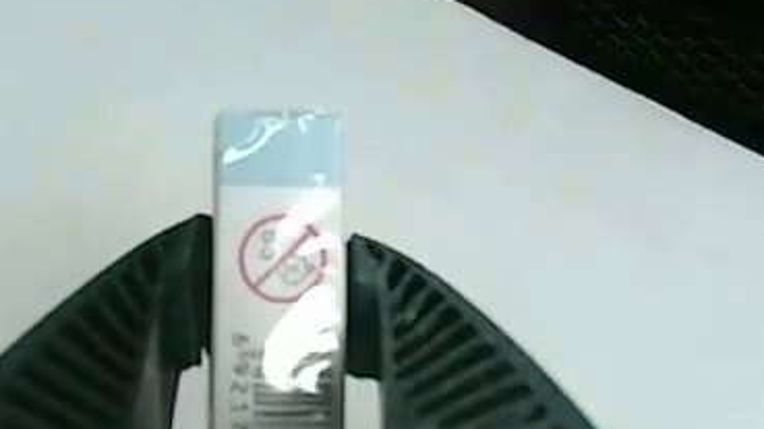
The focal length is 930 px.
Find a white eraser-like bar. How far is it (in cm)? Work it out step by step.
Position in the image: (280, 293)
Edges: (212, 355), (342, 355)
Span in the image = 342 - 212 = 130 px
Real span ~ 1.8 cm
Depth = focal length * real span / span in the image = 930 * 1.8 / 130 = 12.9 cm
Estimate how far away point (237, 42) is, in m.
0.507
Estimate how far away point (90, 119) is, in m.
0.461
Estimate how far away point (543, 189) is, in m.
0.444
